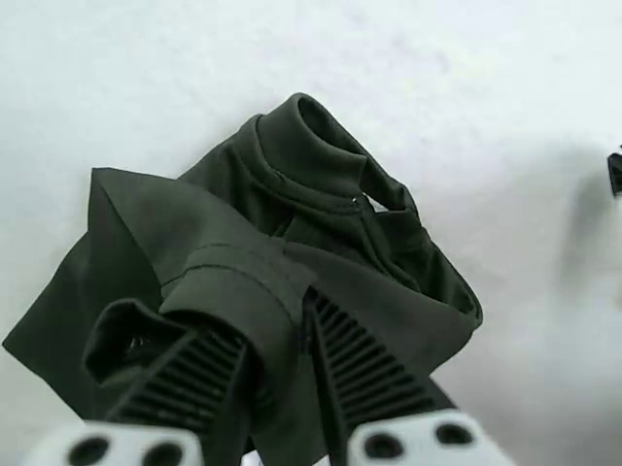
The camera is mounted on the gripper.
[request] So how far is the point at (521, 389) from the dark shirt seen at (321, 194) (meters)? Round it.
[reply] ~0.13 m
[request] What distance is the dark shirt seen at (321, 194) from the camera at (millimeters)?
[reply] The camera is 178 mm from the dark shirt seen at (321, 194).
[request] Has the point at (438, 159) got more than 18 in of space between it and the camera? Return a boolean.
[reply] False
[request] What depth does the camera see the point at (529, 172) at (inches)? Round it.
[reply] Somewhere near 7 in.
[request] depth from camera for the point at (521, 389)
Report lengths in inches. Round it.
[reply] Roughly 8 in from the viewpoint.
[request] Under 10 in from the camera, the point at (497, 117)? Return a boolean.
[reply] True
